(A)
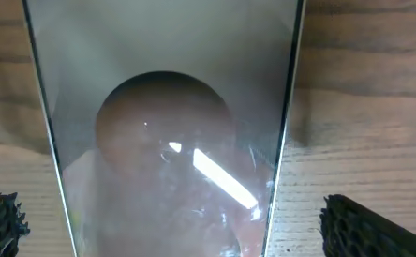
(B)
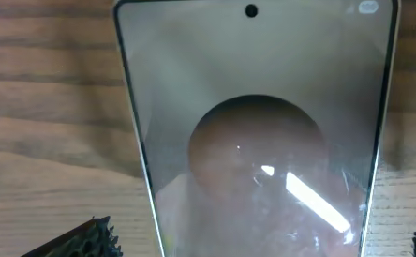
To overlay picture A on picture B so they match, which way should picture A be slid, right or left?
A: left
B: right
B
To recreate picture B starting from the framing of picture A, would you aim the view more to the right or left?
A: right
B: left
B
